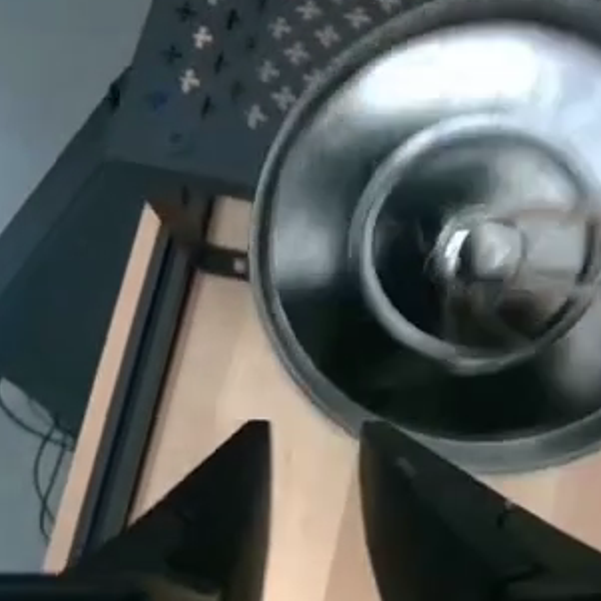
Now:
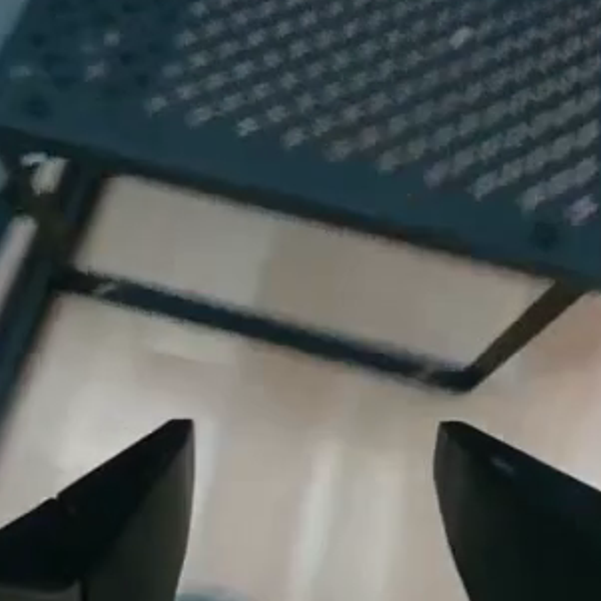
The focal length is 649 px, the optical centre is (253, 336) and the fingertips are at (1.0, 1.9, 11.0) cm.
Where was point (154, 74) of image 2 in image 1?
[251, 80]
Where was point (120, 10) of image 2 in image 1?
[209, 1]
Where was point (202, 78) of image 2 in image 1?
[299, 78]
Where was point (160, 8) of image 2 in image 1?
out of view
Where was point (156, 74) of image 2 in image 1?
[253, 80]
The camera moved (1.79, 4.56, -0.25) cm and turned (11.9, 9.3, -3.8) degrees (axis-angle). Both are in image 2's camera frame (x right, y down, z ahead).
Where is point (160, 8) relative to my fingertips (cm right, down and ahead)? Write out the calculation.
Match in image 1: out of view, so can't triangulate
Estimated depth ≈ 23.2 cm
Right of the camera = (x - centre x) * depth / focal length = (160 - 253) * 23.2 / 649 = -3.3 cm
Down from the camera = (y - centre y) * depth / focal length = (8 - 336) * 23.2 / 649 = -11.7 cm
From the fingertips = (right, down, depth) - fingertips = (-3.3, -11.7, 23.2) - (1.0, 1.9, 11.0) = (-4.3, -13.6, 12.2) cm
If I closed now, would that point be between the fingertips? no
